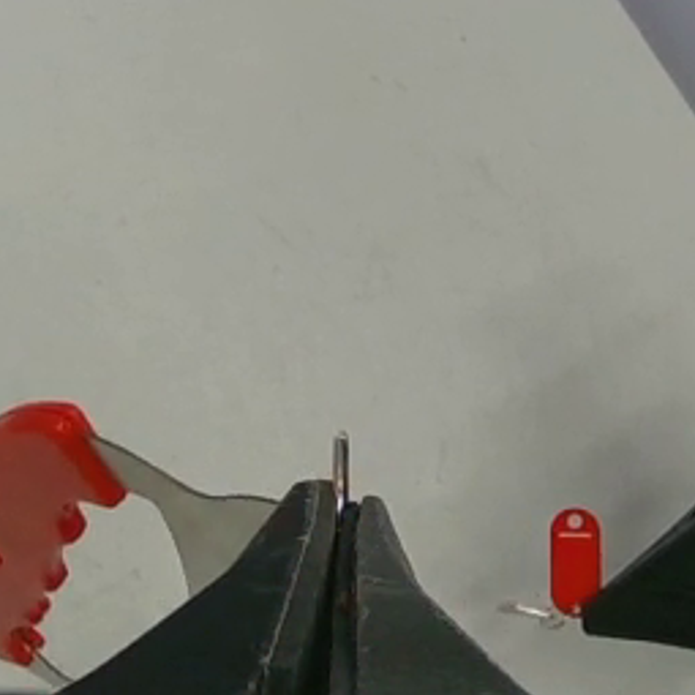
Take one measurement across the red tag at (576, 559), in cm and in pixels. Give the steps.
Physical span ≈ 4.7 cm
Endpoints: (576, 508), (576, 614)
Span in pixels = 614 - 508 = 106 px
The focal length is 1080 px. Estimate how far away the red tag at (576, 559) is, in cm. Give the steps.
Distance from the camera = focal length * physical span / span in pixels = 1080 * 4.7 / 106 = 47.9 cm
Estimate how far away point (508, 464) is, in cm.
60.5
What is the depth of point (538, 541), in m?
0.592
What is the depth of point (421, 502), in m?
0.567
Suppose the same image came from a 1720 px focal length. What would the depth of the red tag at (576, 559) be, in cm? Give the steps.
Distance from the camera = focal length * physical span / span in pixels = 1720 * 4.7 / 106 = 76.3 cm
